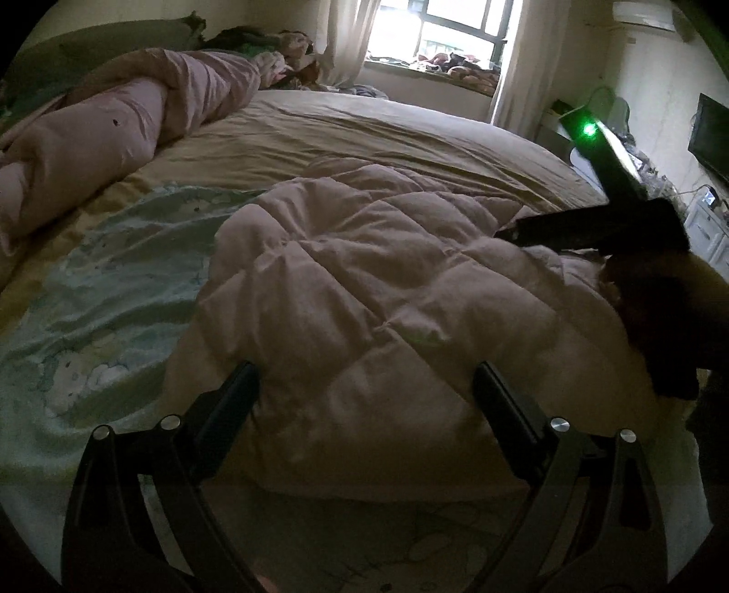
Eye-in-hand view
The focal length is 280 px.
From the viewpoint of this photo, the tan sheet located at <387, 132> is 661 mm away.
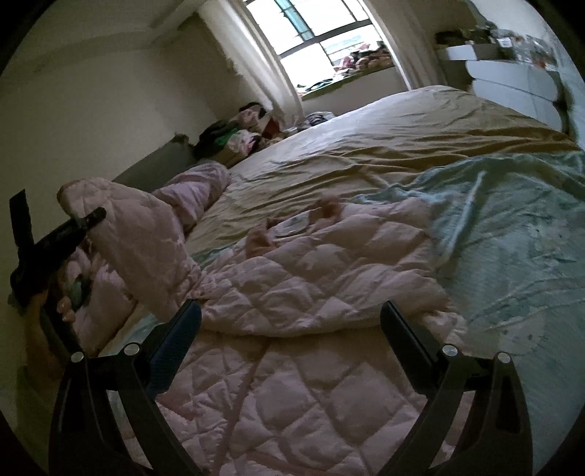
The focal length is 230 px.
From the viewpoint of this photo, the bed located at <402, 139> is 598 mm away.
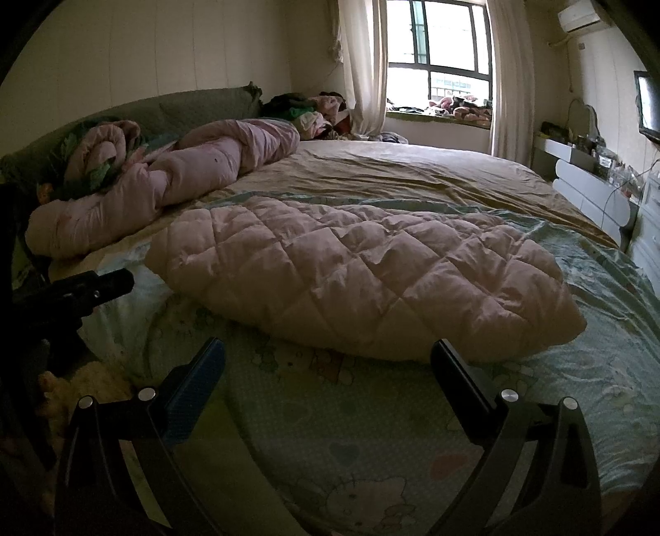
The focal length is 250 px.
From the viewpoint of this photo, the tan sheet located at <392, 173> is 901 mm away.
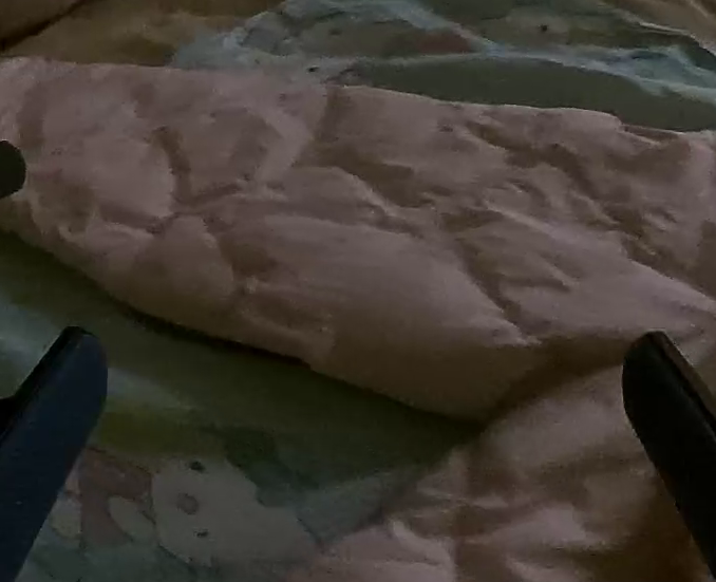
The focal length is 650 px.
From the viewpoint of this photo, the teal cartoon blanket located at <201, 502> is 253 mm away.
